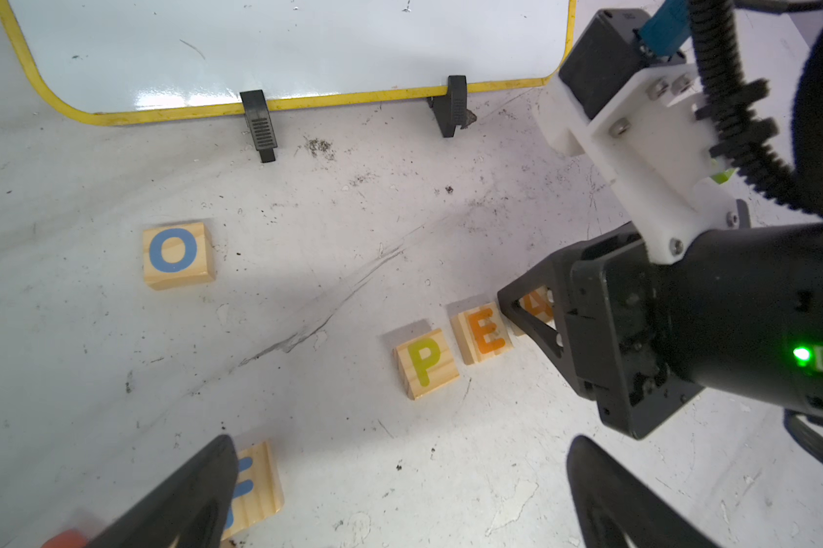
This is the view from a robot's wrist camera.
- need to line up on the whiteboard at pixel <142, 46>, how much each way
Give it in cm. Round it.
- 15 cm left and 11 cm up.
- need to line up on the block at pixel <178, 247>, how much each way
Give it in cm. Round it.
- 12 cm left and 2 cm up.
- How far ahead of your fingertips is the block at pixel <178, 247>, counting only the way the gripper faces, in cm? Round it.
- About 10 cm.
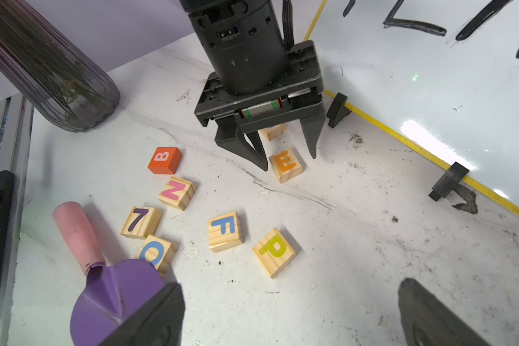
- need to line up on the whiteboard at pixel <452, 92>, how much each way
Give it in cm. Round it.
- 16 cm right and 4 cm up.
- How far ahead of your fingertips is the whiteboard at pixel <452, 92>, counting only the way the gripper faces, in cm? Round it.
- About 17 cm.
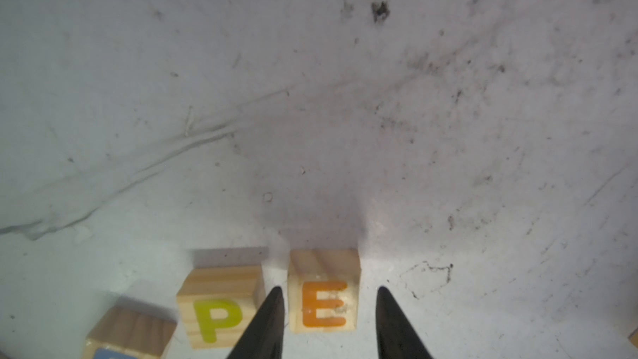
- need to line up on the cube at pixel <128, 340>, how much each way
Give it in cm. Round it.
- 9 cm left and 2 cm down.
